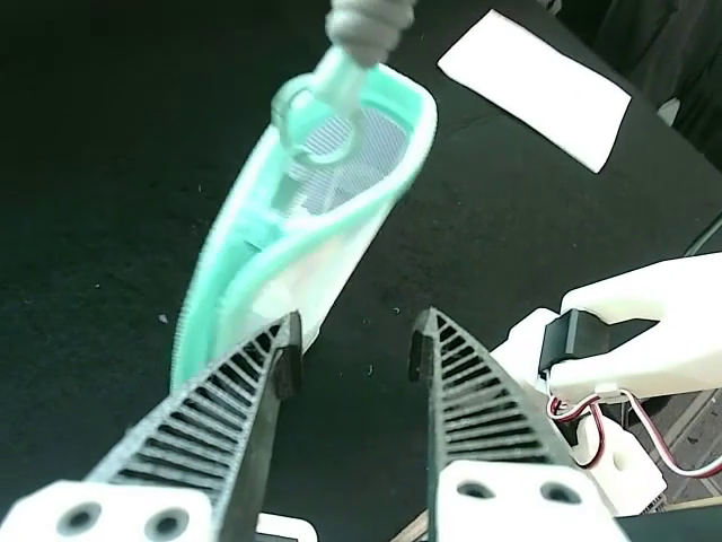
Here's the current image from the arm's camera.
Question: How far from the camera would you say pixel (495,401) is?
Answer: roughly 10.3 cm

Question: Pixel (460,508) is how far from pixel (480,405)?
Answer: roughly 2.9 cm

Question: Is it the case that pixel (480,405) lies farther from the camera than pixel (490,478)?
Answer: yes

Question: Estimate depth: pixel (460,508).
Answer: roughly 7.6 cm

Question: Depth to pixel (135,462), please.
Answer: roughly 8.6 cm

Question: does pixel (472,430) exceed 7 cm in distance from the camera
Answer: yes

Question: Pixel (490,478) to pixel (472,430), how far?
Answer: roughly 1.6 cm

